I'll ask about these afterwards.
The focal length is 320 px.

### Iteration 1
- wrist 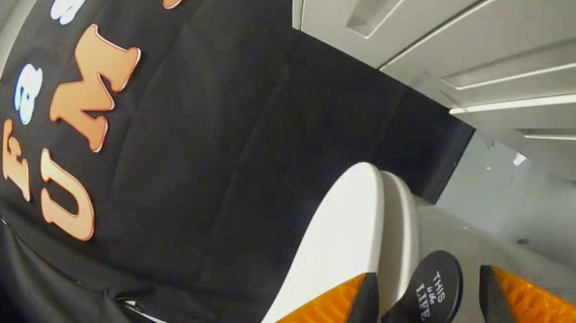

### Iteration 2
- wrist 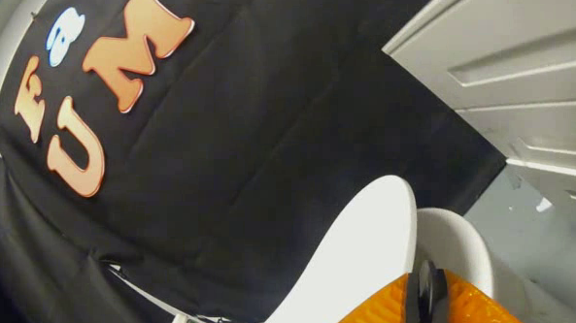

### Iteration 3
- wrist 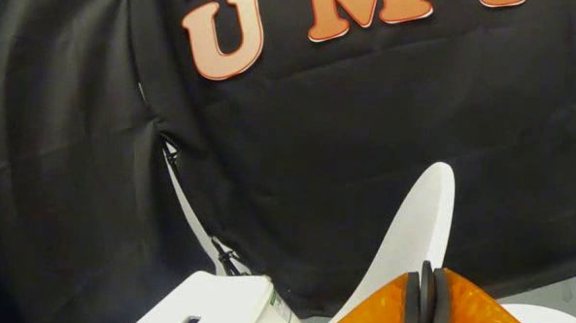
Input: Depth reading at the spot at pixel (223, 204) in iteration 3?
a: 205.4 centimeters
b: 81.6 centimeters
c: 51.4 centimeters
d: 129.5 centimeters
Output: d
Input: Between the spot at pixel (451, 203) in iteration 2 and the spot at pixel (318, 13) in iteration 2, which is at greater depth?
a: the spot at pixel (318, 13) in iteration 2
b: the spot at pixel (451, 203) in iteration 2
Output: b
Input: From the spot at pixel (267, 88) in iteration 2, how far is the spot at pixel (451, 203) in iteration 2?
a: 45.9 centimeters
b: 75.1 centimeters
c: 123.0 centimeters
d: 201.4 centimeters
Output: b
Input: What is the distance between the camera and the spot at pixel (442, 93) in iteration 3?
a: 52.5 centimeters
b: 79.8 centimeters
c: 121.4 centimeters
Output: b
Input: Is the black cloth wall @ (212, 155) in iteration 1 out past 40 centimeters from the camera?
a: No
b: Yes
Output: b
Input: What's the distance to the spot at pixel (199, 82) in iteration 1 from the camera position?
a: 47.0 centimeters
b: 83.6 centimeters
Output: b
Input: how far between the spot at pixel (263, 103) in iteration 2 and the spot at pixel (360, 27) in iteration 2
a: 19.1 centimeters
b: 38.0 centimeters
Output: b
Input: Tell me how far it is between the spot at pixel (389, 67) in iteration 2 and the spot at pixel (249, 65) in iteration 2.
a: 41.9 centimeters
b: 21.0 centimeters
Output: a
